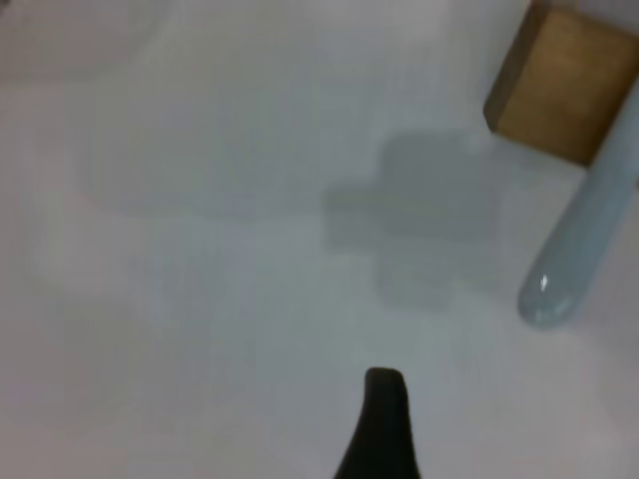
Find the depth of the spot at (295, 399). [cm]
Roughly 22.9 cm.
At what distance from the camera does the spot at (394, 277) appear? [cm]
Roughly 20.3 cm.
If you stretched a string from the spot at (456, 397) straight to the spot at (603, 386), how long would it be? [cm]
Roughly 4.8 cm.
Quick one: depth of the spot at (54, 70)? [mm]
Roughly 195 mm.
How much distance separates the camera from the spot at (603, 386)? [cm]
Roughly 20.6 cm.
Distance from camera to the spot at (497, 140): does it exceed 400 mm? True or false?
False.
